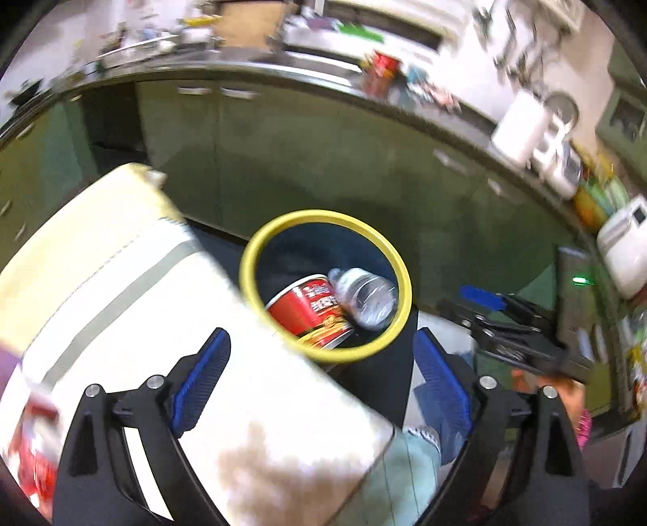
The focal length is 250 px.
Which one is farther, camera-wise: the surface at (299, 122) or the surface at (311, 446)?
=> The surface at (299, 122)
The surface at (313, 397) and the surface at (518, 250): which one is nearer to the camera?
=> The surface at (313, 397)
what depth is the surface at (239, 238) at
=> 44.6 in
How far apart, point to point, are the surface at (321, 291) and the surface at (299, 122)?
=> 18.9 in
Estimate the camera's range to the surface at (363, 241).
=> 15.6 in
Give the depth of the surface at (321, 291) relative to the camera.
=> 15.3 in
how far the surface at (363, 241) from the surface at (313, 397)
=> 10.4 in
